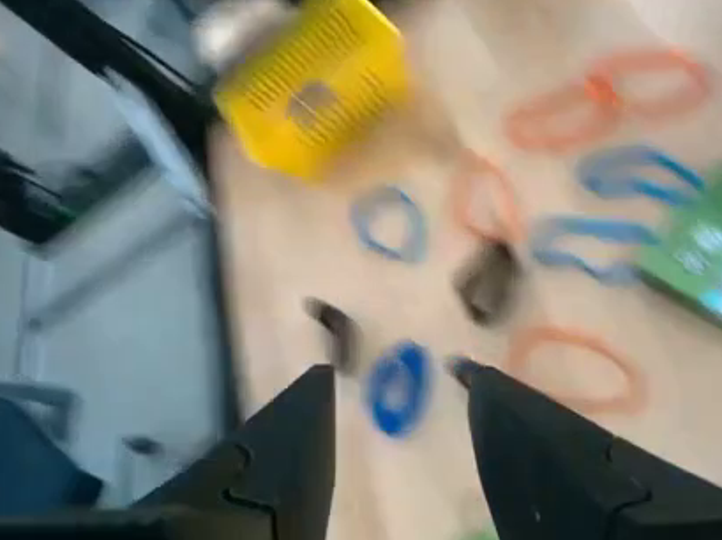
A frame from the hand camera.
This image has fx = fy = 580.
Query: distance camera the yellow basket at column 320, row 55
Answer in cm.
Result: 52.3 cm
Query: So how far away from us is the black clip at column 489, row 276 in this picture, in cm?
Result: 36.9 cm
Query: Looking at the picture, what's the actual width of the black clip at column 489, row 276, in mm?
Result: 45 mm
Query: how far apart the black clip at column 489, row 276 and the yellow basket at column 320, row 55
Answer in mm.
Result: 283 mm
